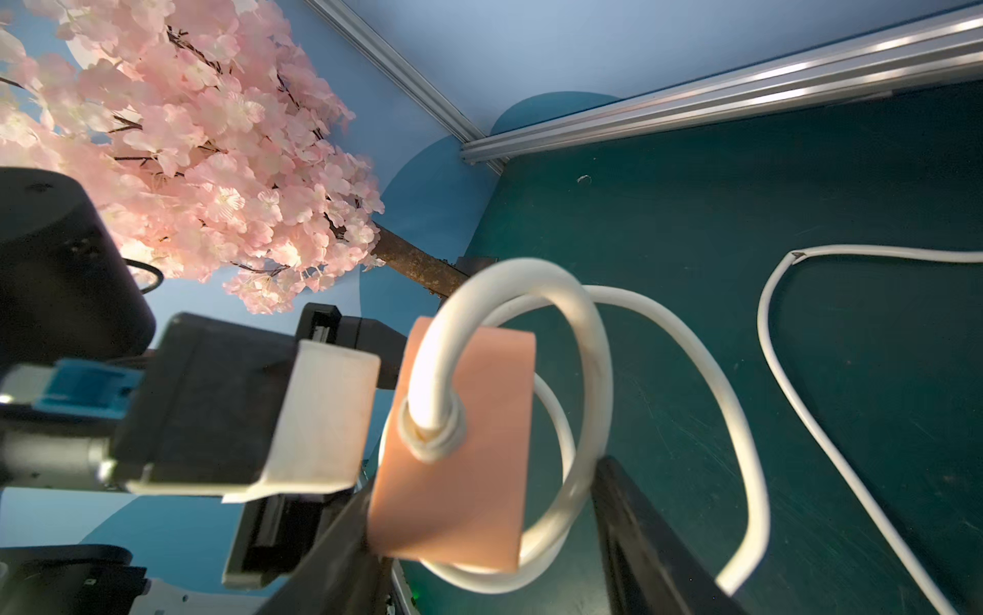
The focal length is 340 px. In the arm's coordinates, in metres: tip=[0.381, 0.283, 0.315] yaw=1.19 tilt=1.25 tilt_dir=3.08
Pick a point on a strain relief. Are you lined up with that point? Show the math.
Strain relief: at (431, 431)
Spot straight below the gripper: (493, 489)
Error right in the image ~ 0.013 m, after correcting for the viewing angle (in raw pixels, the point is left of the landing spot)
Error up in the image ~ 0.004 m
Image right, in the arm's axes = (cos(yaw), sin(yaw)) = (cos(1.19), sin(1.19)) = (0.372, 0.928)
Image up, in the arm's axes = (-sin(yaw), cos(yaw)) = (-0.928, 0.372)
Move = error right * image right + error up * image up = 0.013 * (0.372, 0.928) + 0.004 * (-0.928, 0.372) = (0.001, 0.014) m
New position = tip + move = (0.381, 0.283) + (0.001, 0.014) = (0.382, 0.297) m
Length of the move = sqrt(0.001**2 + 0.014**2) = 0.014 m
Lined up (within 0.02 m)? 0.014 < 0.02, so yes
